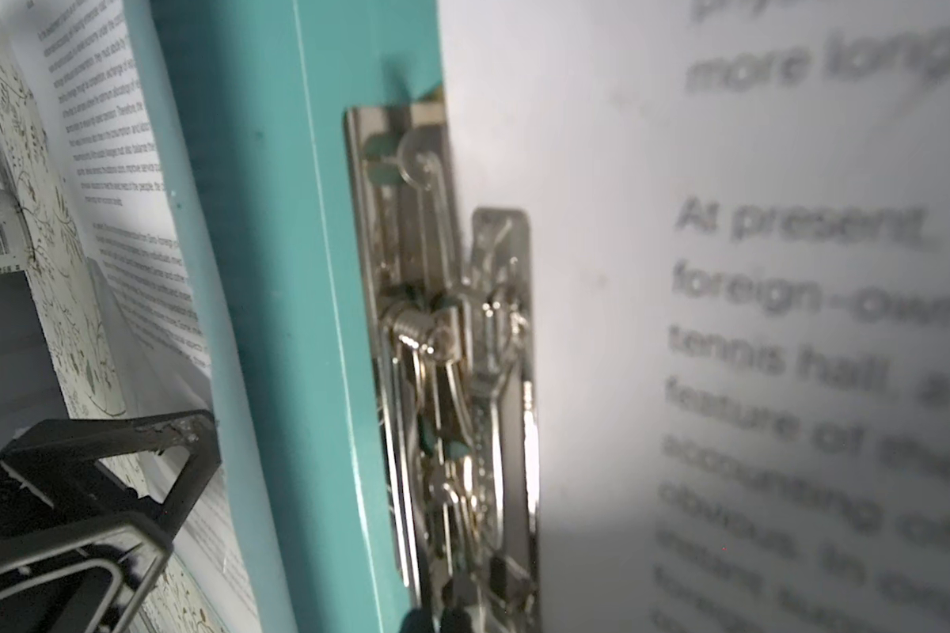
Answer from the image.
Query: What's the biggest dimension of the metal clip at (x=448, y=305) in cm? Just the number.
Result: 7.9
Query: Which is closer to the camera if you compare the metal clip at (x=448, y=305) and the sheet at (x=839, y=111)?
Result: sheet
Query: What is the Euclidean distance between the metal clip at (x=448, y=305) and the sheet at (x=839, y=111) in cm? Just the number.
Result: 4.8
